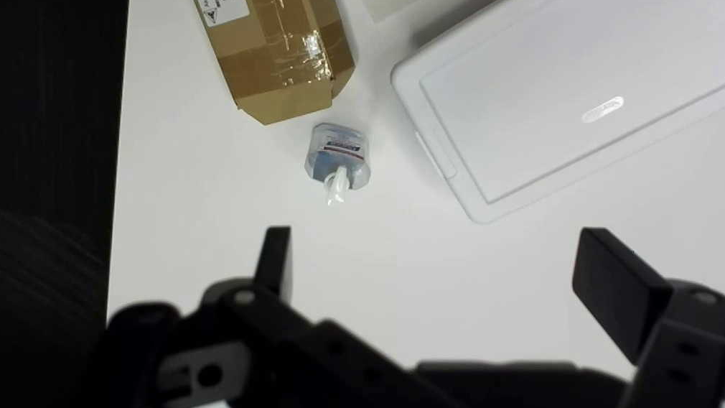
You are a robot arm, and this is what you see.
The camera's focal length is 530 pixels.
Locate a bottle with one point. Answer in JSON. -> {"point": [338, 154]}
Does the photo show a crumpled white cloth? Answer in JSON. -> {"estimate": false}
Estimate the camera's range to the point at (103, 210). Use inches. Answer in JSON. -> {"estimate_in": 61.1}
Depth estimate for the lidded tub at (587, 72), please. Use inches. Answer in JSON. -> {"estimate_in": 20.4}
